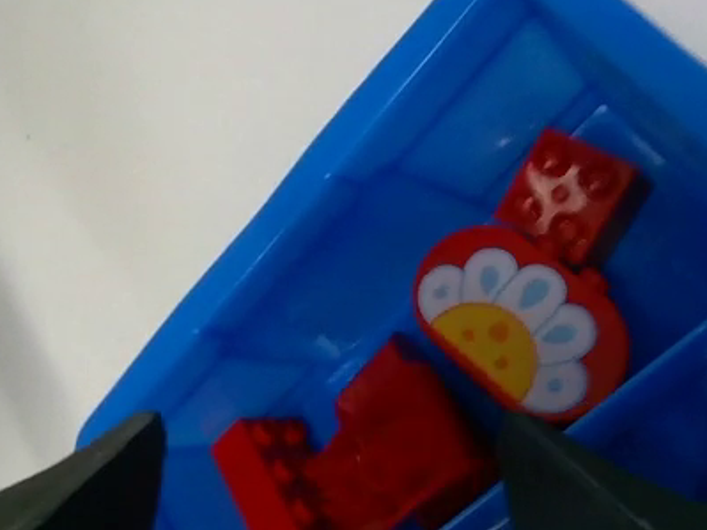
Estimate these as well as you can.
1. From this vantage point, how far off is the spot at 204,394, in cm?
22.6 cm
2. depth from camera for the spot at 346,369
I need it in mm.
260 mm
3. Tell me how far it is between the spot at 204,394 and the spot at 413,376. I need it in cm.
6.8 cm
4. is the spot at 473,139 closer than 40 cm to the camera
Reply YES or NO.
YES
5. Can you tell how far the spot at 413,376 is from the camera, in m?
0.221 m
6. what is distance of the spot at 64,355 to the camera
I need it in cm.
36.9 cm
